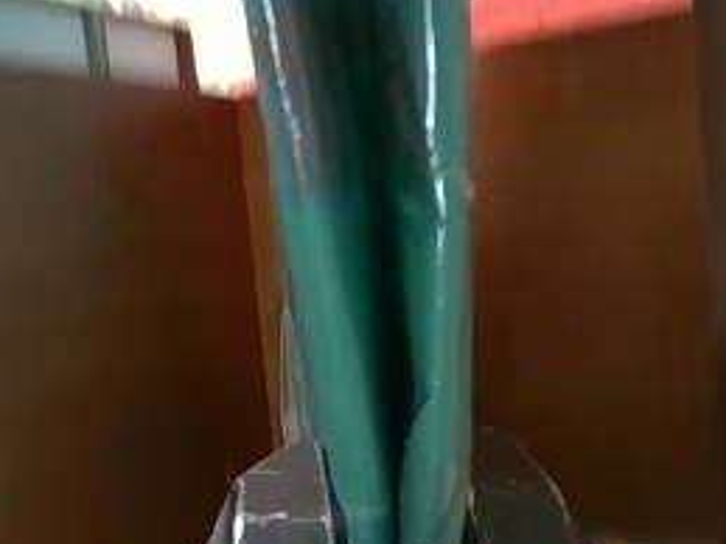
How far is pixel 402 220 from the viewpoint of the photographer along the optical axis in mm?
67

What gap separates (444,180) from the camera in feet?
0.22

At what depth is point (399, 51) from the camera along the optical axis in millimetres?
67

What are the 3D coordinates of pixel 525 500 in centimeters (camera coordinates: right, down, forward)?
(1.1, 1.6, 7.5)

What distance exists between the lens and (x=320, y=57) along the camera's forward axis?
0.07 metres

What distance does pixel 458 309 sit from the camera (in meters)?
0.07

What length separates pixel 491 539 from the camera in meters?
0.07

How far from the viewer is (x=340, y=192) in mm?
66

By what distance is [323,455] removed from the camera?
0.08m

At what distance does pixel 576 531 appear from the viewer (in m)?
0.07

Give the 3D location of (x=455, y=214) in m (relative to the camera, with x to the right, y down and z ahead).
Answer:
(0.005, -0.003, 0.066)
